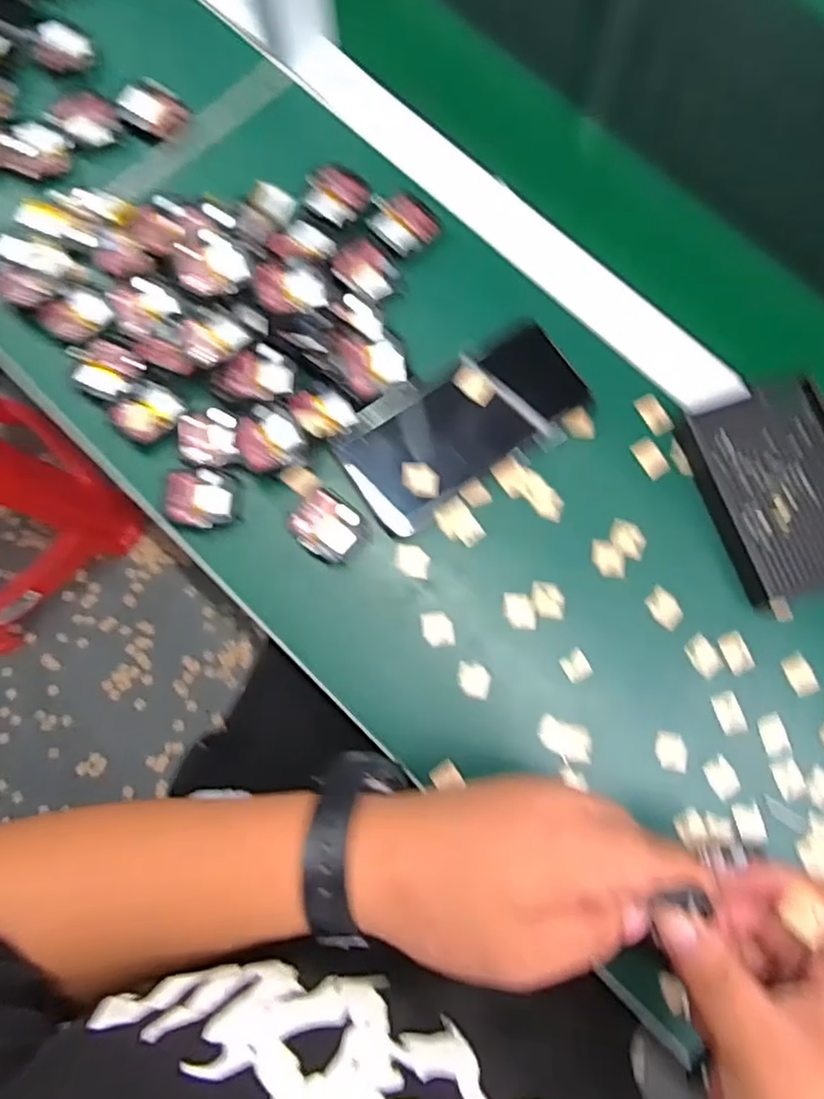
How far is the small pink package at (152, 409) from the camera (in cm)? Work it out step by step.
Endpoints: (120, 434), (173, 392)
True size ~ 4.5 cm
Apparent size = sqrt((173 - 120)**2 + (434 - 392)**2) = 68 px
Focal length ~ 640 px
Distance = focal length * true size / apparent size = 640 * 4.5 / 68 = 42.4 cm
